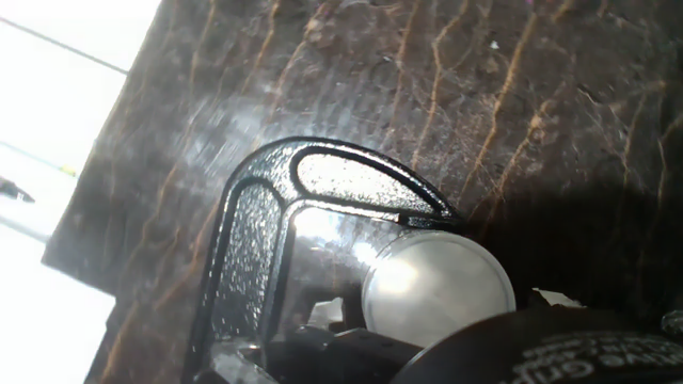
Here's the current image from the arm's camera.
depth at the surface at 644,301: 0.29 meters
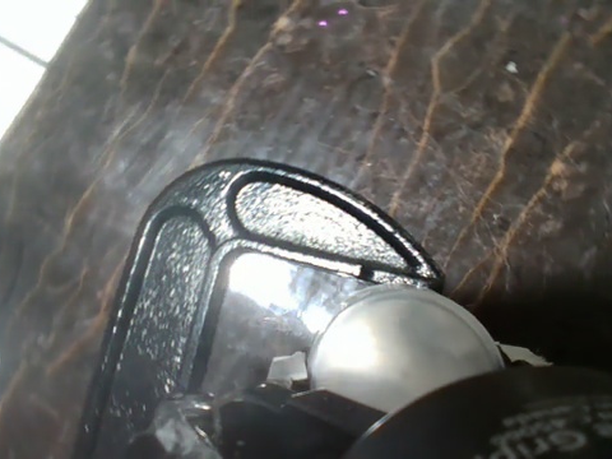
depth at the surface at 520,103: 0.27 meters
